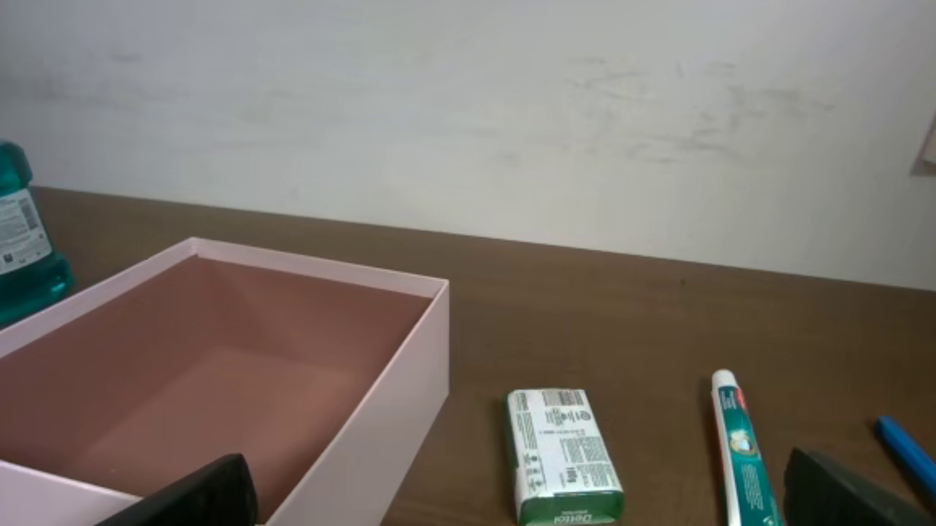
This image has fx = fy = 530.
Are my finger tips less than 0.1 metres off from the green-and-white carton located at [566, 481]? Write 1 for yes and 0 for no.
0
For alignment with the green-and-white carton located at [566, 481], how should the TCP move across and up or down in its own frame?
right 0.031 metres; down 0.138 metres
